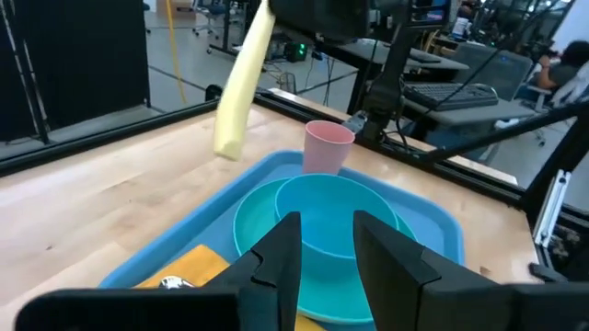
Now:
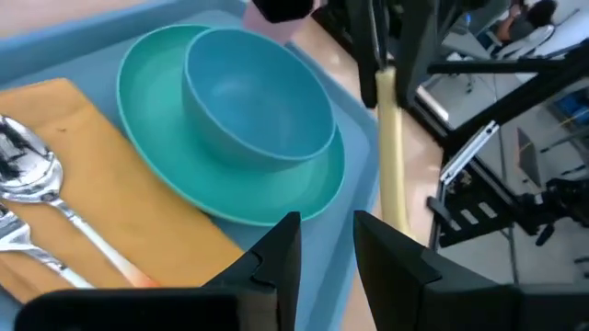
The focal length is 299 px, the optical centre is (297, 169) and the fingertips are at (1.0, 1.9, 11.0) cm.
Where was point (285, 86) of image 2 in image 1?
[348, 202]
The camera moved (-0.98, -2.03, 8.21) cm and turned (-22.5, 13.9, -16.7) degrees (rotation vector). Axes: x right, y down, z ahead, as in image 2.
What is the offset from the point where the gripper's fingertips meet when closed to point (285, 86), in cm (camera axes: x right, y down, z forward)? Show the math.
Same point in image 1: (348, 202)
Lens distortion: small
Without the rotation = (348, 202) rotated by (22.5, -13.9, 16.7) degrees = (281, 86)
Disparity in x = 281 - 285 = -4 px, too small to triangulate
Estimated depth ~ 33.8 cm
Right of the camera = (x - centre x) * depth / focal length = (285 - 297) * 33.8 / 299 = -1.4 cm
Down from the camera = (y - centre y) * depth / focal length = (86 - 169) * 33.8 / 299 = -9.4 cm
Offset = (right, down, depth) - fingertips = (-1.4, -9.4, 33.8) - (1.0, 1.9, 11.0) = (-2.4, -11.3, 22.8) cm
Between the fingers? no
